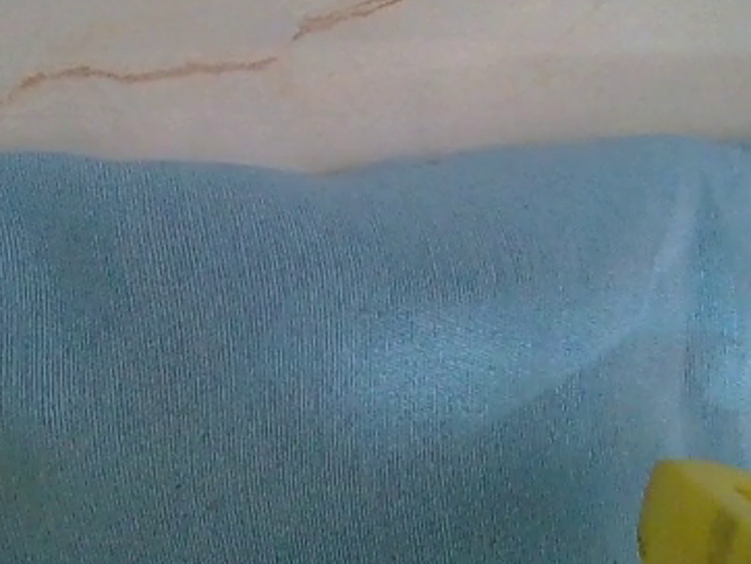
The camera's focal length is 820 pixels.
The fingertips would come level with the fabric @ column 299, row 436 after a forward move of 0.007 m.
